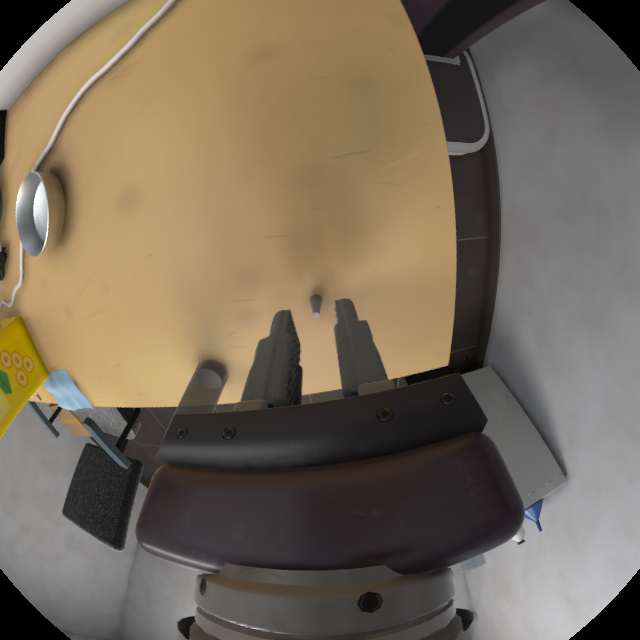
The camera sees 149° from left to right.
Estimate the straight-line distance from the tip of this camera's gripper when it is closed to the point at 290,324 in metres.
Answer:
0.022

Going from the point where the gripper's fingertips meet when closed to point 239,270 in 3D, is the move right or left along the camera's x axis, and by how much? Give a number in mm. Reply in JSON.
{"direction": "left", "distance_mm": 59}

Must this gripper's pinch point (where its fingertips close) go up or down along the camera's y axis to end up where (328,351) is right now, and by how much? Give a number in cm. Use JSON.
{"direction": "down", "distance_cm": 2.5}

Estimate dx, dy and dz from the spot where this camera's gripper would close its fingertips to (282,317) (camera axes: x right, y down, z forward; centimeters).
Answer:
(-1.9, -0.4, -1.5)

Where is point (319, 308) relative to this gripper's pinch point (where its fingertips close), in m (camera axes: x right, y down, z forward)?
(0.002, -0.011, 0.018)

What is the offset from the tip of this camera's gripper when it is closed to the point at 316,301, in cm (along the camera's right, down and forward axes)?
(-0.1, -1.6, 2.4)

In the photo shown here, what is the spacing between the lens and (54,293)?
0.169m

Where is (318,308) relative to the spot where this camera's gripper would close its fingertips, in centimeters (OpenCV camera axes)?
(0.1, -1.0, 1.7)

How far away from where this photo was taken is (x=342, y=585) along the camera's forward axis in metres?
0.023

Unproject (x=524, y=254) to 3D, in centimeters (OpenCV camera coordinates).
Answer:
(77.5, -24.8, 67.3)

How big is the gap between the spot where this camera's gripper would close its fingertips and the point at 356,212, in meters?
0.082

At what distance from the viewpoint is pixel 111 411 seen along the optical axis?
70.0 cm

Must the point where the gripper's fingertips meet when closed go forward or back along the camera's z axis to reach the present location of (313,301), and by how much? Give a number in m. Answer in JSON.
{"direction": "forward", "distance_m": 0.024}

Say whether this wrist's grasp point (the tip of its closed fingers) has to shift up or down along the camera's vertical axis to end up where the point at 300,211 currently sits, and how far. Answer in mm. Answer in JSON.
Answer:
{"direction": "up", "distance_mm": 77}

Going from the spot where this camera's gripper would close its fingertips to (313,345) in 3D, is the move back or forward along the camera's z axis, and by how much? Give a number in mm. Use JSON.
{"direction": "forward", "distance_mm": 55}

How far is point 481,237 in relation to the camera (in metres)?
0.874

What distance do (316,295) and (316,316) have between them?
2.4cm

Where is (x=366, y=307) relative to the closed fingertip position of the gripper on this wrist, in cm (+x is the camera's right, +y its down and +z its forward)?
(3.9, -1.2, 3.9)
